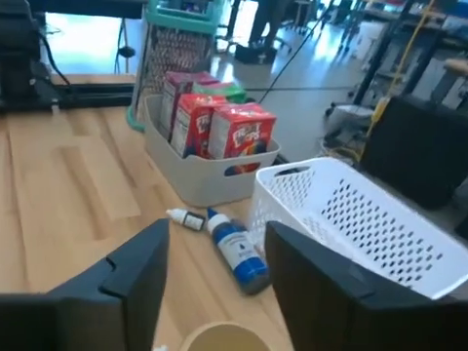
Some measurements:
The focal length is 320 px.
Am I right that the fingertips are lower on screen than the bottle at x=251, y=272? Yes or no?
No
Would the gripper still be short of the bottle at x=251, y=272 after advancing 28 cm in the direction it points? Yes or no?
No
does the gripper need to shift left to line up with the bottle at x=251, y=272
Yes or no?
No
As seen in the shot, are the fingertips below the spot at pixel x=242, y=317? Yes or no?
No
